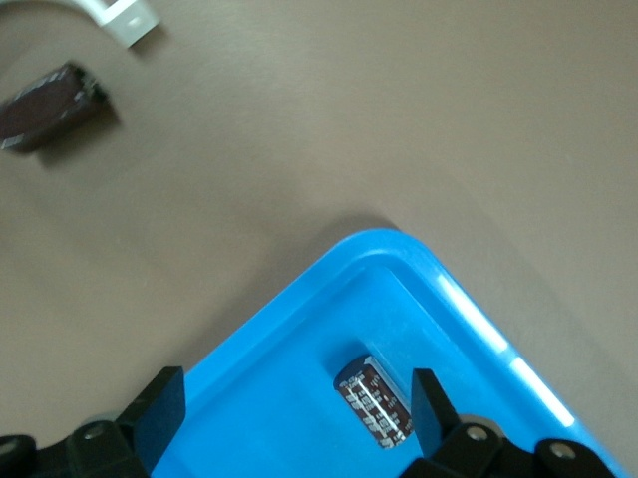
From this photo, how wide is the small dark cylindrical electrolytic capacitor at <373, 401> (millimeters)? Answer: I'd put it at 25 millimeters.
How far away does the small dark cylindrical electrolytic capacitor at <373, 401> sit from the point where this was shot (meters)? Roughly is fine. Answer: The depth is 0.22 meters.
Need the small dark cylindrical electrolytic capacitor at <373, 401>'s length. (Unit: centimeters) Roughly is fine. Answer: Estimated 5 centimeters.
